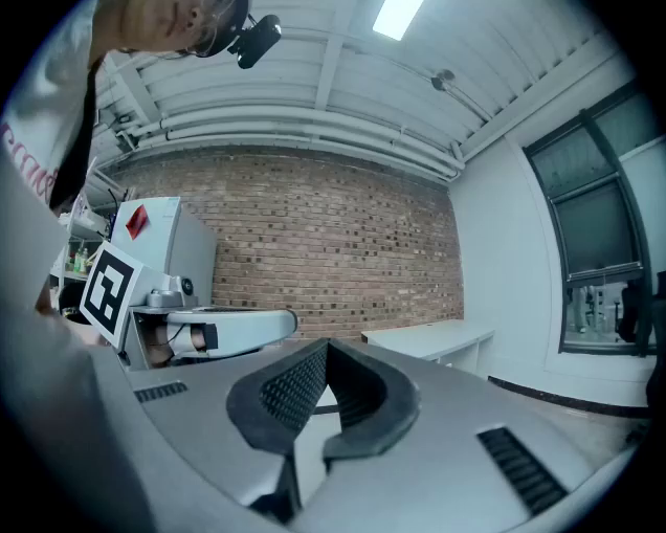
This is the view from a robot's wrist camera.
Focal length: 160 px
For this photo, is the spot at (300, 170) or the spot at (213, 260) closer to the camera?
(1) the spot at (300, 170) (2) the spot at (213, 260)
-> (2)
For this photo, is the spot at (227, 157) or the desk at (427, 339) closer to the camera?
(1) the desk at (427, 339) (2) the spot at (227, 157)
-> (1)
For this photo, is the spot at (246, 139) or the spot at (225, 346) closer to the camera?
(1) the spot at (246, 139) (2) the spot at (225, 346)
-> (2)
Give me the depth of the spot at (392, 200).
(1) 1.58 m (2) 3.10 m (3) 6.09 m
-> (1)
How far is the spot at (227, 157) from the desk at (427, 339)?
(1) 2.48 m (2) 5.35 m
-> (1)
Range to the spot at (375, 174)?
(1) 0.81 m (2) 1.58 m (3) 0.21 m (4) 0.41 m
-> (2)
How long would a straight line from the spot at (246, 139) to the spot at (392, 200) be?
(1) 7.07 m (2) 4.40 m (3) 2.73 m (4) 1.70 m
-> (4)
